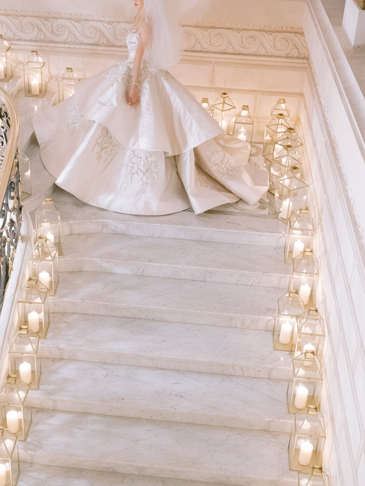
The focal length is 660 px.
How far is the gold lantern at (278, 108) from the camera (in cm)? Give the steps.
Edge pixels: (270, 110), (289, 110)
Actual size ~ 19.3 cm
Size in pixels = 289 - 270 = 19 px
Distance from the camera = focal length * actual size / size in pixels = 660 * 19.3 / 19 = 670.4 cm
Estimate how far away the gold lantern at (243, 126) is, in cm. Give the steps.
Edge pixels: (245, 105), (242, 139)
Actual size ~ 35.6 cm
Size in pixels = sqrt((245 - 242)**2 + (139 - 105)**2) = 34 px
Distance from the camera = focal length * actual size / size in pixels = 660 * 35.6 / 34 = 691.1 cm
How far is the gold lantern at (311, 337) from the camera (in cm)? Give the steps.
Edge pixels: (312, 307), (319, 360)
Actual size ~ 35.0 cm
Size in pixels = sqrt((319 - 312)**2 + (360 - 307)**2) = 53 px
Distance from the camera = focal length * actual size / size in pixels = 660 * 35.0 / 53 = 435.8 cm
